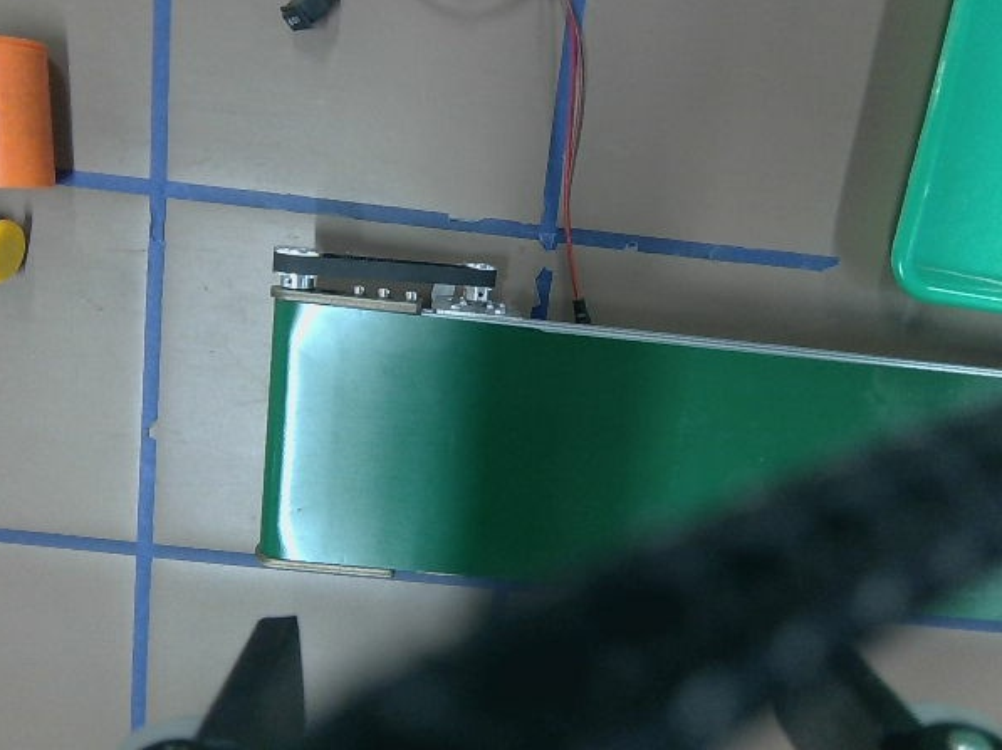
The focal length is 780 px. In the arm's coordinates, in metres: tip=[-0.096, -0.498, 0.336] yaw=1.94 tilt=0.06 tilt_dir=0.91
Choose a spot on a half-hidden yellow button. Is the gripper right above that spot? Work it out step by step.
Half-hidden yellow button: at (0, 247)
Spot straight below the gripper: (481, 377)
Offset right in the image ≈ -0.280 m
Offset up in the image ≈ 0.075 m
Image right, in the arm's axes = (cos(yaw), sin(yaw)) = (cos(1.94), sin(1.94)) = (-0.361, 0.933)
Image up, in the arm's axes = (-sin(yaw), cos(yaw)) = (-0.933, -0.361)
Move = offset right × image right + offset up × image up = -0.280 × (-0.361, 0.933) + 0.075 × (-0.933, -0.361) = (0.031, -0.288) m
New position = tip + move = (-0.096, -0.498) + (0.031, -0.288) = (-0.065, -0.786) m
Distance to move = √(0.031² + (-0.288)²) = 0.290 m
Lined up (within 0.02 m)? 0.290 ≥ 0.02, so no
